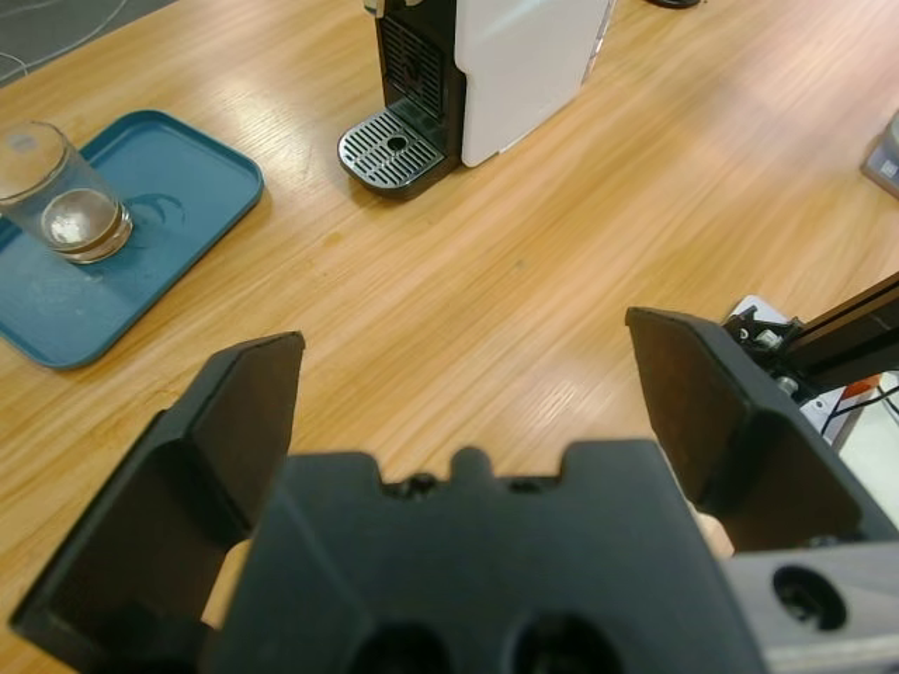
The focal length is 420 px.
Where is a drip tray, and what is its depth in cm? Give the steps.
Position in the image: (382, 150)
Edges: (352, 128), (426, 186)
Span in the image = √((426 − 352)² + (186 − 128)²) = 94 px
Actual span ≈ 8.8 cm
Depth = focal length × actual span ÷ span in the image = 420 × 8.8 ÷ 94 = 39.3 cm
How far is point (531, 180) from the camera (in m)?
0.418
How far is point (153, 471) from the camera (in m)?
0.068
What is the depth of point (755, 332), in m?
0.336
